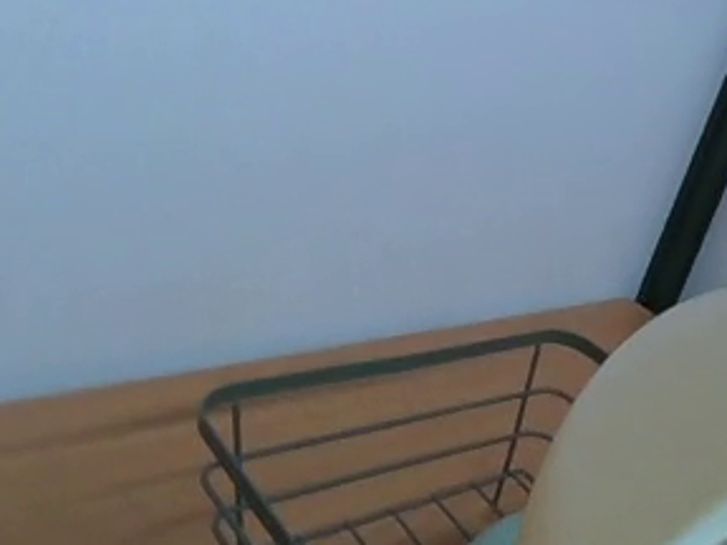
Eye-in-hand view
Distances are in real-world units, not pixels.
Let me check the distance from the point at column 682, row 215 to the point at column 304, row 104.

0.445 m

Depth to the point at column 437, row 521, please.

0.584 m

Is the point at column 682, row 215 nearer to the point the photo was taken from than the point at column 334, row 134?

No

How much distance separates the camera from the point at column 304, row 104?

0.624 m

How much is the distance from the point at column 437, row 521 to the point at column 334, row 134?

0.253 m

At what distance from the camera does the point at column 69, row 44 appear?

0.528 m

